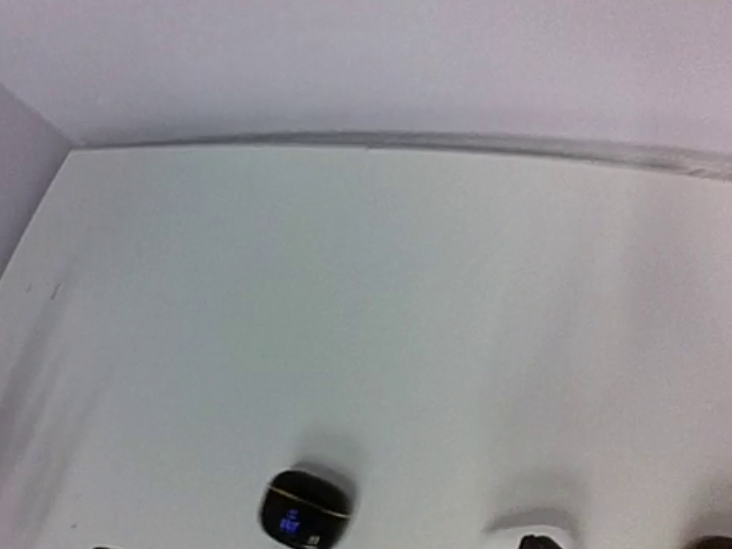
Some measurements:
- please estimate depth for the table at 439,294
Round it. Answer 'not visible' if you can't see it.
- 37 centimetres
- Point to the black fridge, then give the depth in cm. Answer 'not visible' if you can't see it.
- not visible
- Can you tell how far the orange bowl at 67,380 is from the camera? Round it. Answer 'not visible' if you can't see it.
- not visible
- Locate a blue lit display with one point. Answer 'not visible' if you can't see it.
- 290,523
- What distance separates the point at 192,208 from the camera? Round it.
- 51 centimetres
